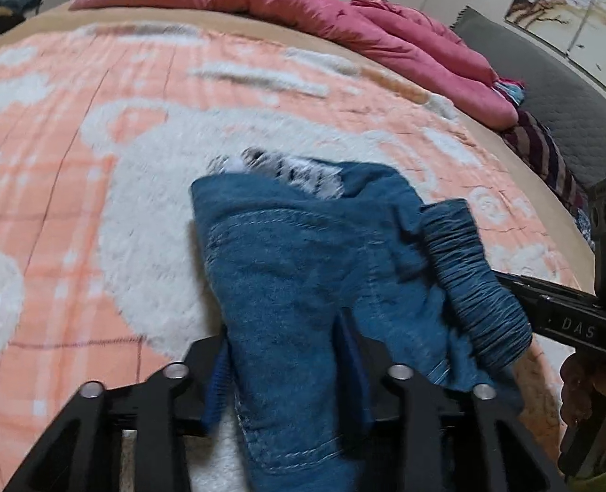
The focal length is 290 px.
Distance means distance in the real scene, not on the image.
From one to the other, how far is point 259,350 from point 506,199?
475 mm

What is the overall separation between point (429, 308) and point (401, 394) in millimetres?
74

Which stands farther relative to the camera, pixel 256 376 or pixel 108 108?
pixel 108 108

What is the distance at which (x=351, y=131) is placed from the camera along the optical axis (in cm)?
30.4

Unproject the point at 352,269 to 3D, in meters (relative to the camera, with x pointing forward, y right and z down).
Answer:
(0.127, 0.022, 0.011)

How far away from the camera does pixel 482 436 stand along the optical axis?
0.163 ft

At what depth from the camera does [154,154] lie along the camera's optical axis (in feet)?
0.588

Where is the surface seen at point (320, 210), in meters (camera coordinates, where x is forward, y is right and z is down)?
(0.131, 0.008, -0.016)

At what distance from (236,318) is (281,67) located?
0.390 metres

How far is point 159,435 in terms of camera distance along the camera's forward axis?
0.050 metres

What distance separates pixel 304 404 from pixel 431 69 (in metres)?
0.981

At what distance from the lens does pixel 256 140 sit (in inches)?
9.11

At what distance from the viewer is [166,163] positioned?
17.9 cm

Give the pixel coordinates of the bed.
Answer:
(28,160)

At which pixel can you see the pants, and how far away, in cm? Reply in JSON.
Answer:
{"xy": [296, 268], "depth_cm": 11.2}

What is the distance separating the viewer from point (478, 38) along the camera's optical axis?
1.281m

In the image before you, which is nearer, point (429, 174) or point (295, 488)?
point (295, 488)

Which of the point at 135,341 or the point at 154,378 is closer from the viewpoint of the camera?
the point at 154,378

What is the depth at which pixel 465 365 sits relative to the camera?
0.383 ft
